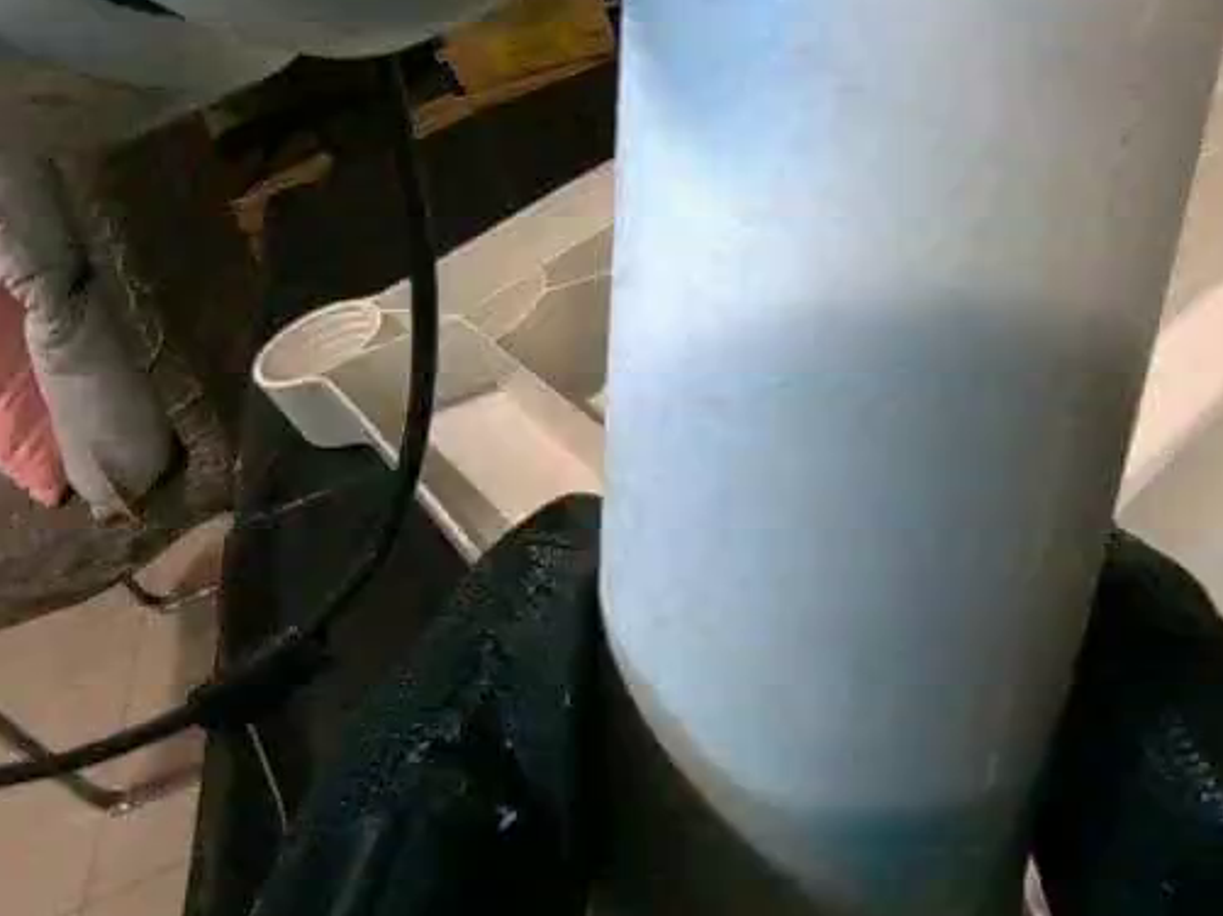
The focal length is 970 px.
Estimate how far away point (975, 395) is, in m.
0.06
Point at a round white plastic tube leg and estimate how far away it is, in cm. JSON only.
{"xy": [917, 91], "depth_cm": 5.6}
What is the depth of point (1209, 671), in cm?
7.3
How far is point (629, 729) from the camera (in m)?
0.08
